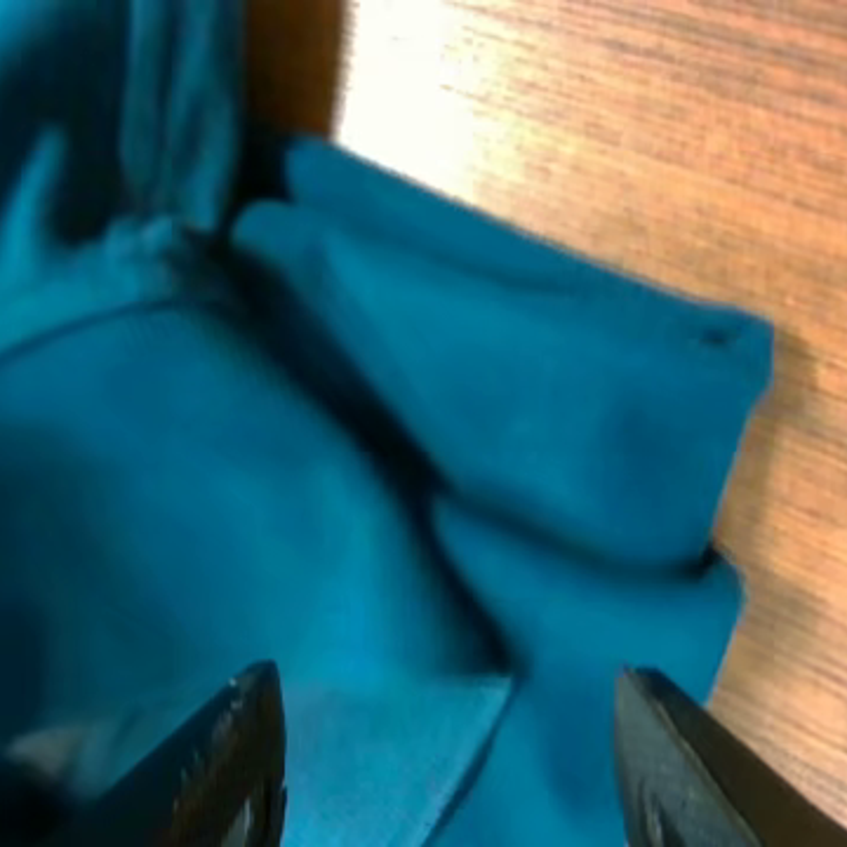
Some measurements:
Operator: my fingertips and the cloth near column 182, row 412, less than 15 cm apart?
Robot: Yes.
